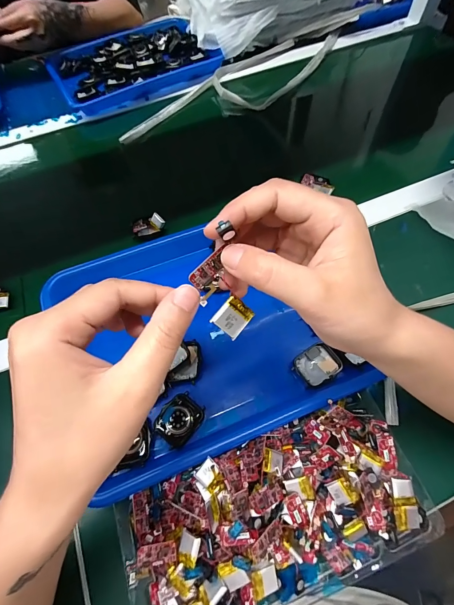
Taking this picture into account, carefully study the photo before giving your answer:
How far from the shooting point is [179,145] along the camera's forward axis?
118.8 centimetres

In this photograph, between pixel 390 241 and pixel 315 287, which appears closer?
pixel 315 287

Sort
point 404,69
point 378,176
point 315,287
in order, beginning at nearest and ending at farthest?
1. point 315,287
2. point 404,69
3. point 378,176

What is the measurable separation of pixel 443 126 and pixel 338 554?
125.1 centimetres

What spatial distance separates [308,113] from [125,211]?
3.918ft

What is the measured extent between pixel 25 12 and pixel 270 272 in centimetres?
77.9

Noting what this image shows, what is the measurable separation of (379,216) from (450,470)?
321 millimetres

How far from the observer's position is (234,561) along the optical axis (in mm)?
230

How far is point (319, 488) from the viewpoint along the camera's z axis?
0.862ft

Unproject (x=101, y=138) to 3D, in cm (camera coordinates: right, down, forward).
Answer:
(-39.3, -51.1, 94.9)

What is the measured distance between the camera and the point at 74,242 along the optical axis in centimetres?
115.4

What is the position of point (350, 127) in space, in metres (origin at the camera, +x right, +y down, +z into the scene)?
(0.664, -0.938, 1.630)

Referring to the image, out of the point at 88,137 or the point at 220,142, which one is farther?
the point at 220,142

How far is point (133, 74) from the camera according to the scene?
23.48 inches

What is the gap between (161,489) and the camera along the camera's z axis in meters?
0.271

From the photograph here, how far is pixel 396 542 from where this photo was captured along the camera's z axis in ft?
0.819

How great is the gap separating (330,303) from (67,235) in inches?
47.13

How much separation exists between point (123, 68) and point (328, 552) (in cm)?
82.6

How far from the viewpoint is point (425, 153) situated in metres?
0.922

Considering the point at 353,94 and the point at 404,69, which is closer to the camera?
the point at 404,69

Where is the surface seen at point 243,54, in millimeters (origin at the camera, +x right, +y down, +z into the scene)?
(34, -521, 638)

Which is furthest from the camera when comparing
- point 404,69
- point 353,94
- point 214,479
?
point 353,94

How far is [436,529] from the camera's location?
254 mm
